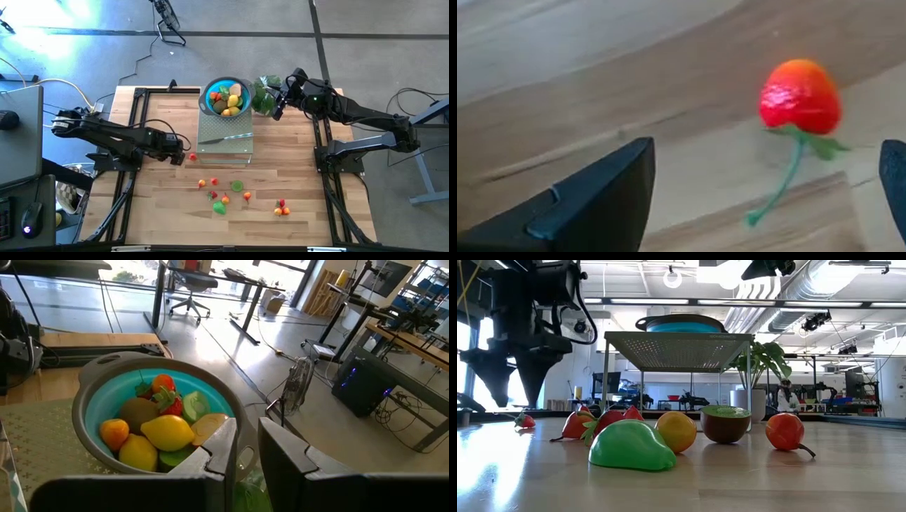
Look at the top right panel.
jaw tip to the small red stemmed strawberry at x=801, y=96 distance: 1.0 inches
